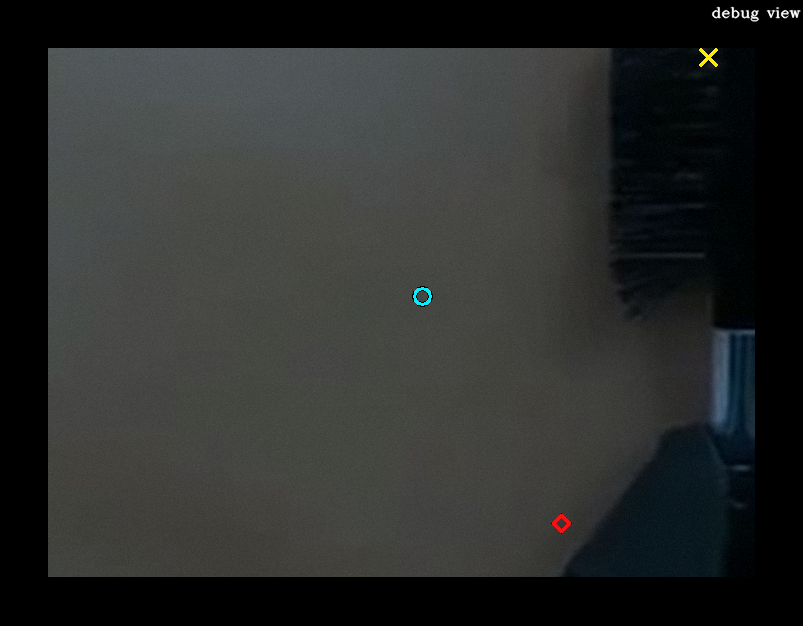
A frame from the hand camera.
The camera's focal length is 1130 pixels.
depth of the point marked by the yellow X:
9.3 centimetres
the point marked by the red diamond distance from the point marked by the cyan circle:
2.6 centimetres
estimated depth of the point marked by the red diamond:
10.9 centimetres
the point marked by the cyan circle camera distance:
10.7 centimetres
